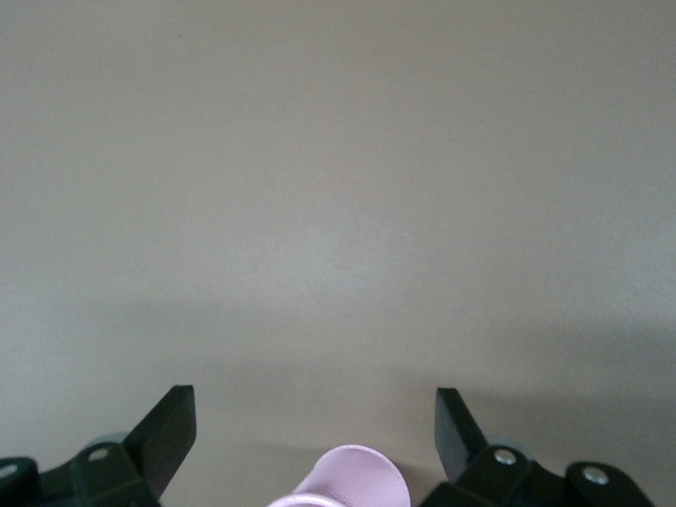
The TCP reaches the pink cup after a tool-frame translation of 18 mm to the right, 92 mm down and 99 mm forward.
